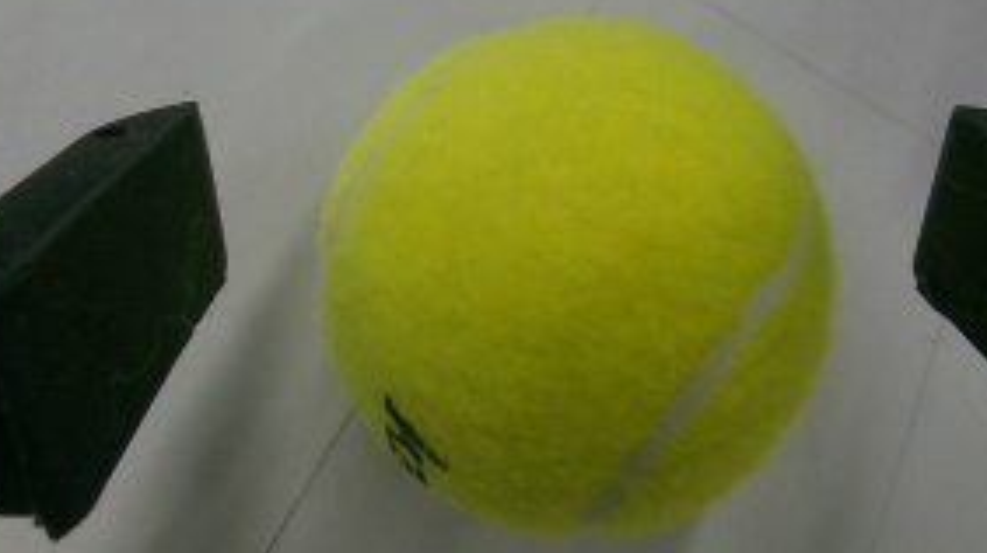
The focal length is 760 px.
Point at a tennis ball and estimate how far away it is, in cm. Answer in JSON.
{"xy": [575, 243], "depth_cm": 7.3}
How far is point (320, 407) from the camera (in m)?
0.12
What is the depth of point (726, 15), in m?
0.16
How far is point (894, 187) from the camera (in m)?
0.16
